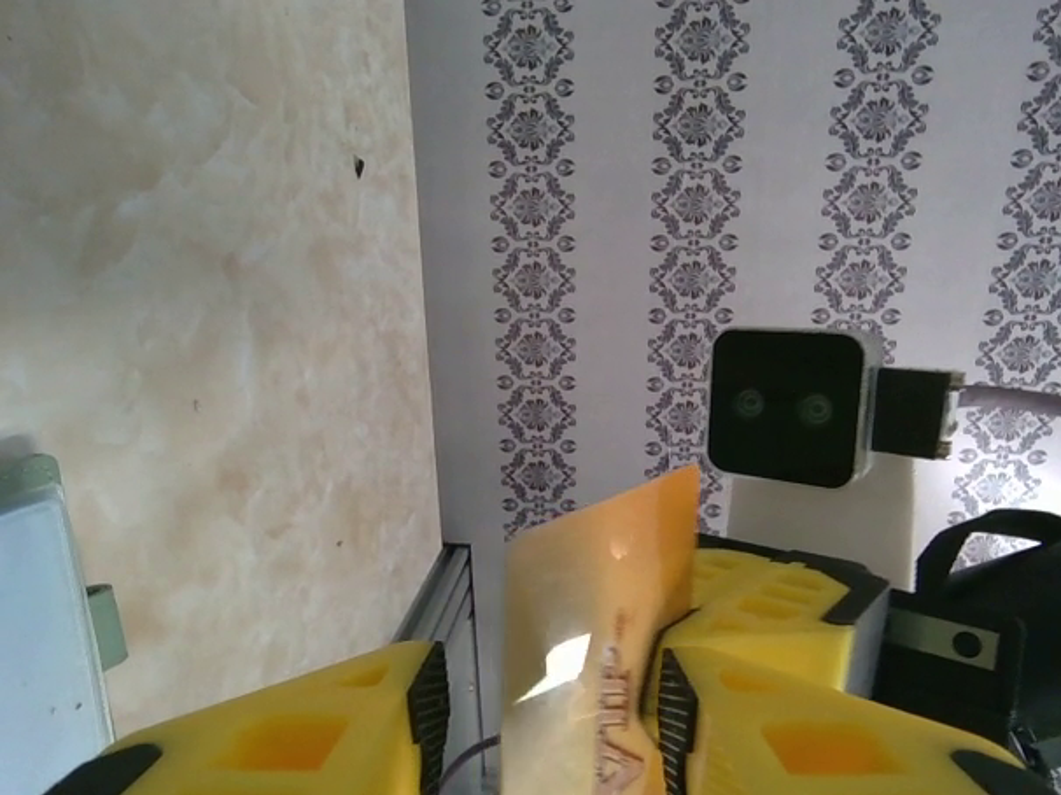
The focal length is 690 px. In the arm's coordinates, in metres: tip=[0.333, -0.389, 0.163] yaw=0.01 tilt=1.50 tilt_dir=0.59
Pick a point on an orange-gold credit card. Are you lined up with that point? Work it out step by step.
Orange-gold credit card: at (597, 578)
Where the gripper would land, going straight down: (554, 677)
Error right in the image ≈ 0.001 m
Error up in the image ≈ 0.013 m
Image right, in the arm's axes = (cos(yaw), sin(yaw)) = (cos(0.01), sin(0.01)) = (1.000, 0.010)
Image up, in the arm's axes = (-sin(yaw), cos(yaw)) = (-0.010, 1.000)
Move = error right · image right + error up · image up = 0.001 · (1.000, 0.010) + 0.013 · (-0.010, 1.000) = (0.001, 0.013) m
Goal = tip + move = (0.333, -0.389) + (0.001, 0.013) = (0.334, -0.376) m
Length of the move = √(0.001² + 0.013²) = 0.013 m
Lined up (within 0.02 m)? 0.013 < 0.02, so yes
